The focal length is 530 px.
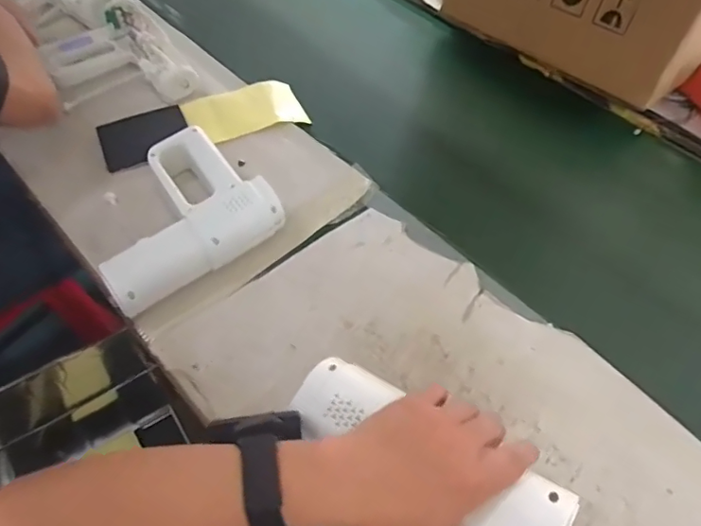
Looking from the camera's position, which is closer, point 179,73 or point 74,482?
point 74,482

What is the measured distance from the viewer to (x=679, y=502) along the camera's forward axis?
497mm

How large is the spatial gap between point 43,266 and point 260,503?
69.3cm

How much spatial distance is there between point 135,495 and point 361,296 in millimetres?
325

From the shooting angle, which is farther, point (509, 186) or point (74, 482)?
point (509, 186)

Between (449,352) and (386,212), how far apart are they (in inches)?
7.88

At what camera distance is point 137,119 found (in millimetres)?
763

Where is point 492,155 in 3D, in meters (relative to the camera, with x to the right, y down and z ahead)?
(0.213, -0.162, 0.809)

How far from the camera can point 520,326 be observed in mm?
575

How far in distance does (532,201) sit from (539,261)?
0.089m

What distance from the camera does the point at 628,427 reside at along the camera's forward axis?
52.6cm

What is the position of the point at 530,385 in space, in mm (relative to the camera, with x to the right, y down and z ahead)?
(180, 124, 544)

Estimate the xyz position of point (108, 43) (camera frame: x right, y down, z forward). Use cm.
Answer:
(-39.1, -35.5, 82.6)

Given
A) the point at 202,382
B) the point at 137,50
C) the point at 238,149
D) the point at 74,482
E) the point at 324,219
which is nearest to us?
the point at 74,482

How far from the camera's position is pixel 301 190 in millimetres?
694

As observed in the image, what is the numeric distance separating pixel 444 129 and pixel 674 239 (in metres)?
0.356

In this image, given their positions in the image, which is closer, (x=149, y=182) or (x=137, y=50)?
(x=149, y=182)

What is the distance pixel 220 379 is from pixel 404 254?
0.256 m

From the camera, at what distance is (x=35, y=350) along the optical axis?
1344 millimetres

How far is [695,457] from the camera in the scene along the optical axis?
50.8 centimetres

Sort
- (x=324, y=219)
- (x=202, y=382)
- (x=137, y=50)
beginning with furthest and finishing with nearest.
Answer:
1. (x=137, y=50)
2. (x=324, y=219)
3. (x=202, y=382)

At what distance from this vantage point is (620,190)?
0.795 metres

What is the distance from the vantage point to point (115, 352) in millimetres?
945
